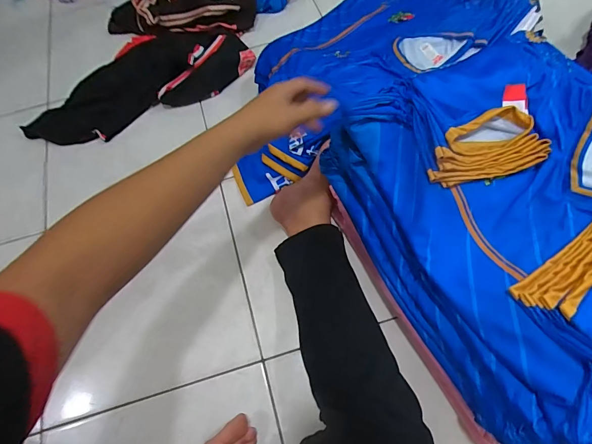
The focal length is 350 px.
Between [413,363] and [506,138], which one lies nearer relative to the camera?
[506,138]

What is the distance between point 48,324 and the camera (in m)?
0.261

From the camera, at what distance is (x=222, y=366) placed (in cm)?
62.4

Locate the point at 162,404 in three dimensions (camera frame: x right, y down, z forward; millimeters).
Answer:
(-233, 321, 611)

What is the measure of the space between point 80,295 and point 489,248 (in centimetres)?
48.6

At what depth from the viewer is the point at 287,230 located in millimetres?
698

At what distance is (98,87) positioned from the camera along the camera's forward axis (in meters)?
0.920

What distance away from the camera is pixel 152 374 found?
72.3 cm

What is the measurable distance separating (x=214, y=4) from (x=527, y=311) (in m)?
1.098

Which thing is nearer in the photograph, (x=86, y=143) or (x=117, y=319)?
(x=117, y=319)

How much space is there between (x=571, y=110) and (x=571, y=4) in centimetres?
82.7

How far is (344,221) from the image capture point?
2.329ft

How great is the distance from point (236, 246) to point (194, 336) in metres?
0.189

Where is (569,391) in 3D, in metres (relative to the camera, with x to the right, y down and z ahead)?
(0.271, 0.168, 0.346)

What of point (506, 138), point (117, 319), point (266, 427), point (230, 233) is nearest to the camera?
point (506, 138)

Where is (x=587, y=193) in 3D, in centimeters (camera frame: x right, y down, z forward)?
(37.6, -3.7, 45.1)

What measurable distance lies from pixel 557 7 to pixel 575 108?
811 millimetres

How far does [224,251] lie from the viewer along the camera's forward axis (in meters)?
0.713

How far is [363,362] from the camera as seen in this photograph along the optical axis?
0.517 m

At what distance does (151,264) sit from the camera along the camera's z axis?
688 millimetres

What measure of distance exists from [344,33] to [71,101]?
721mm

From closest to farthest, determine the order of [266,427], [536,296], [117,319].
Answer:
[536,296], [266,427], [117,319]

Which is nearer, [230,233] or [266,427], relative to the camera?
[266,427]
